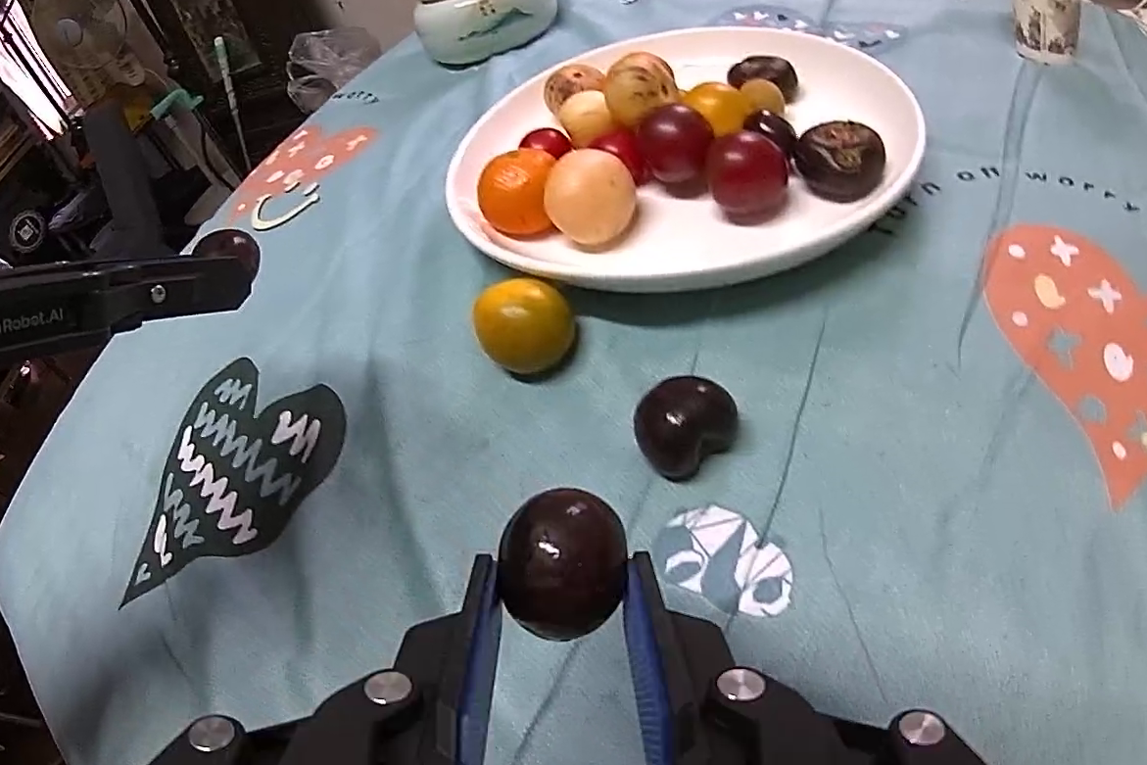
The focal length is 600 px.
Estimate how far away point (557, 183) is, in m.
0.256
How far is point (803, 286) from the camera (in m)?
0.234
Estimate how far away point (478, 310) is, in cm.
24.2
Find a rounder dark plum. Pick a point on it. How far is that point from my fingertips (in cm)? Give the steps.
Where the fingertips would meet: at (572, 587), depth ≈ 12.9 cm
Rounder dark plum: at (560, 564), depth ≈ 10.9 cm
Ahead = object depth - fingertip depth = 10.9 - 12.9 = -2.0 cm
Right of the fingertips ≈ -0.2 cm
Down from the fingertips ≈ -1.0 cm
Distance = √(ahead² + right² + down²) = √((-2.0)² + (-0.2)² + (-1.0)²) = 2.2 cm
